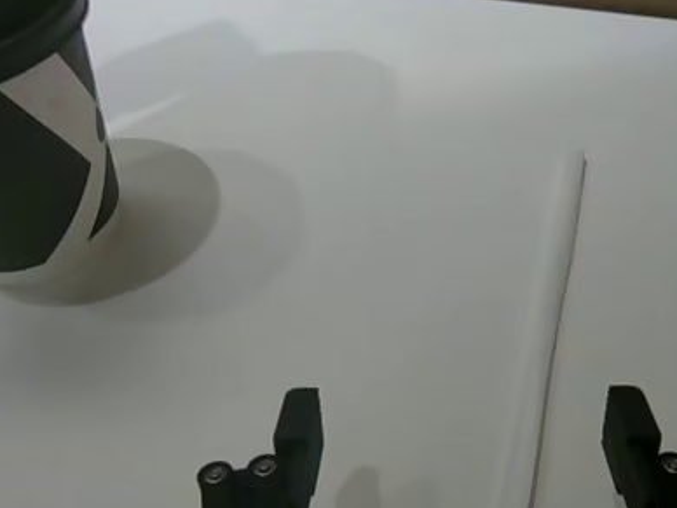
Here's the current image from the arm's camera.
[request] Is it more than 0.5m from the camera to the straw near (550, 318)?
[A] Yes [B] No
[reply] B
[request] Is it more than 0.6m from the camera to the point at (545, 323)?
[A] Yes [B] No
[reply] B
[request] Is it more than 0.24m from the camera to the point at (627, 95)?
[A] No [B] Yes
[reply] B
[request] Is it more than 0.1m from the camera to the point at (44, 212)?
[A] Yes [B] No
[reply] A
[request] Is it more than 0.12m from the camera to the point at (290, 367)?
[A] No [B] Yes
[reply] B
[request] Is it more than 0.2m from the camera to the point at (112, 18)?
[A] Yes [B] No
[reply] A
